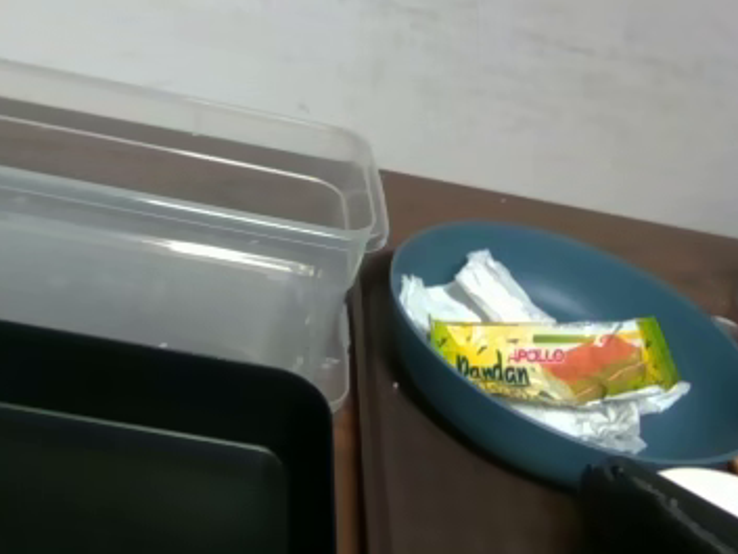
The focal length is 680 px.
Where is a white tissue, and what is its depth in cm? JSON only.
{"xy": [481, 293], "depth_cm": 40.3}
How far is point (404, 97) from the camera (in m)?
0.584
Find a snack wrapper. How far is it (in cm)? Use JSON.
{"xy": [565, 362], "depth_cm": 37.0}
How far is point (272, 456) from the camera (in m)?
0.311
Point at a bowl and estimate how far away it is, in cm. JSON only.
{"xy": [580, 283], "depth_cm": 44.1}
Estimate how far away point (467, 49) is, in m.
0.563
